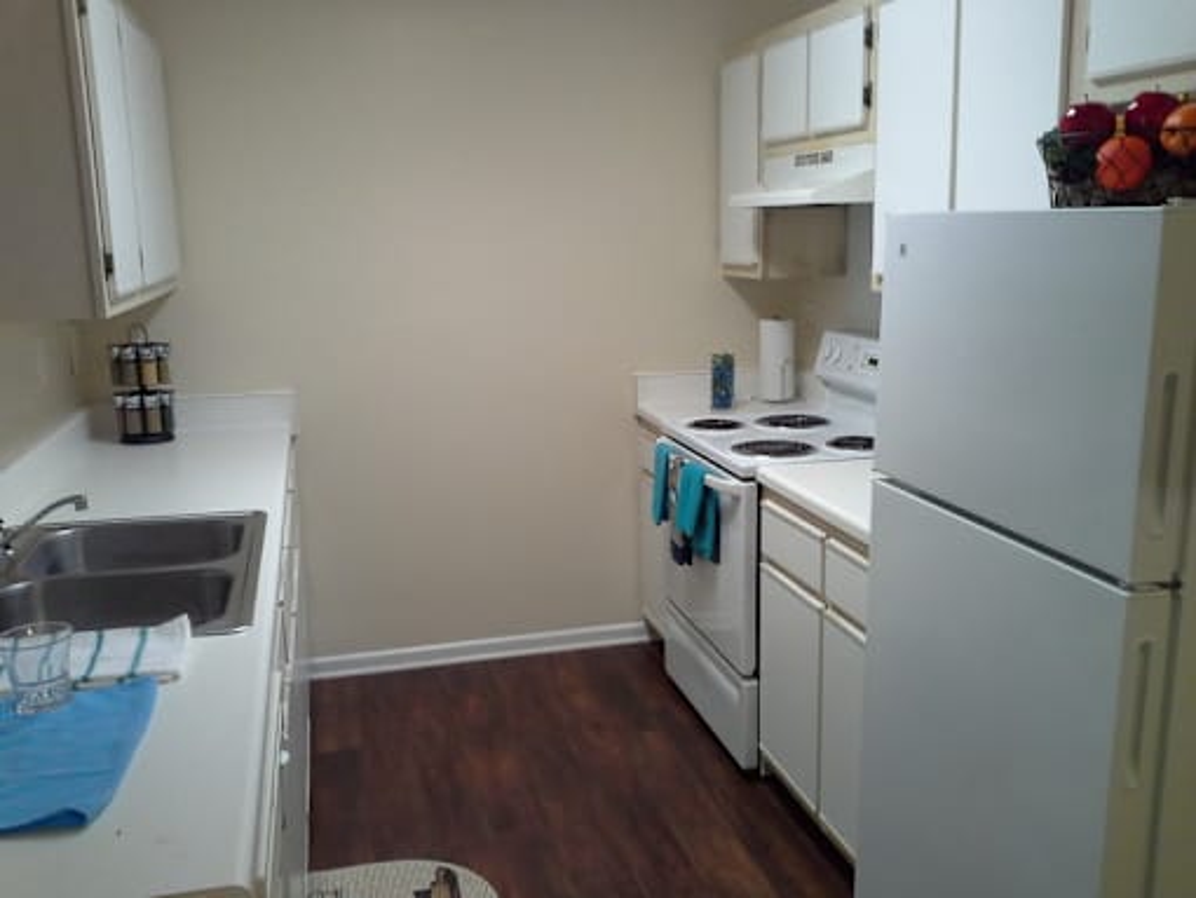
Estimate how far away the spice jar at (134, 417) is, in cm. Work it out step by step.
Edges: (132, 394), (134, 442)
Physical size ≈ 15.1 cm
Size in the image = √((134 − 132)² + (442 − 394)²) = 48 px
Focal length ≈ 1070 px
Depth = focal length × physical size / size in the image = 1070 × 15.1 / 48 = 336.6 cm
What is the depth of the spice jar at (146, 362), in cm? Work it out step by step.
Edges: (145, 341), (150, 388)
Physical size ≈ 14.7 cm
Size in the image = √((150 − 145)² + (388 − 341)²) = 47 px
Depth = focal length × physical size / size in the image = 1070 × 14.7 / 47 = 334.7 cm
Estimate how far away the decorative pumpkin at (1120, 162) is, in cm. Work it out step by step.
Edges: (1123, 133), (1123, 192)
Physical size ≈ 8.7 cm
Size in the image = 192 − 133 = 59 px
Depth = focal length × physical size / size in the image = 1070 × 8.7 / 59 = 157.8 cm
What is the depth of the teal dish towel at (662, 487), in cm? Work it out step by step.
Edges: (662, 440), (659, 524)
Physical size ≈ 27.5 cm
Size in the image = √((662 − 659)² + (524 − 440)²) = 84 px
Depth = focal length × physical size / size in the image = 1070 × 27.5 / 84 = 350.3 cm
